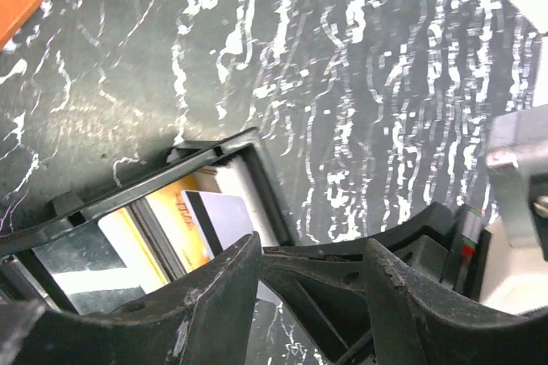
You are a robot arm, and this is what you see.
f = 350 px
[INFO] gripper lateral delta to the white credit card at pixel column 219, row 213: Left: 5.6 centimetres.
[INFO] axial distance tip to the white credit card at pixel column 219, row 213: 4.7 centimetres.
